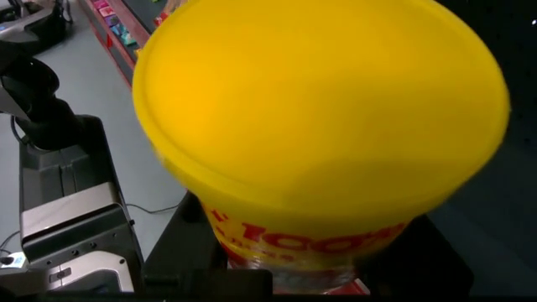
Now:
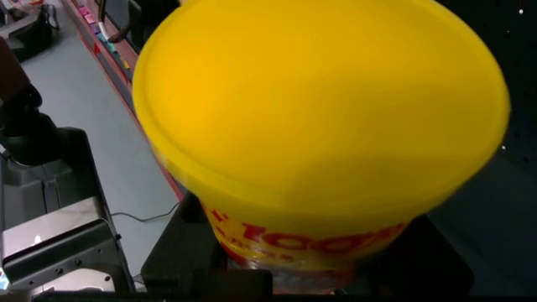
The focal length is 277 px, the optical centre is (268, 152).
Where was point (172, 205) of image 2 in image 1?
[181, 198]
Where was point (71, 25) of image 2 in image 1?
[85, 19]
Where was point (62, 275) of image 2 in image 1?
[78, 257]
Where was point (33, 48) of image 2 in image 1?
[47, 41]
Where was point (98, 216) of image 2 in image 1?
[113, 201]
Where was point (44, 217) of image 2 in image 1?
[61, 200]
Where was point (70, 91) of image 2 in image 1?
[83, 84]
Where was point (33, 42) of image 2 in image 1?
[47, 35]
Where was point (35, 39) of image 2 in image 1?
[49, 33]
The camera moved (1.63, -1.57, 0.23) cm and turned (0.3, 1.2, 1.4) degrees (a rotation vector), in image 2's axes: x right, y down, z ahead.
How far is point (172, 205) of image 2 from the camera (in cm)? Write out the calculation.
Same point in image 1: (181, 198)
Lens distortion: small
With the camera's turn undone = (181, 198) rotated by (-0.3, -1.2, -1.4) degrees = (176, 202)
Shift in x = 176 − 172 = 4 px, too small to triangulate
Estimated depth ≈ 134.8 cm
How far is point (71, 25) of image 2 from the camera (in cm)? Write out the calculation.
Same point in image 1: (85, 19)
Lens distortion: small
With the camera's turn undone = (85, 19) rotated by (-0.3, -1.2, -1.4) degrees = (74, 24)
Shift in x = 74 − 71 = 3 px, too small to triangulate
Estimated depth ≈ 245.6 cm
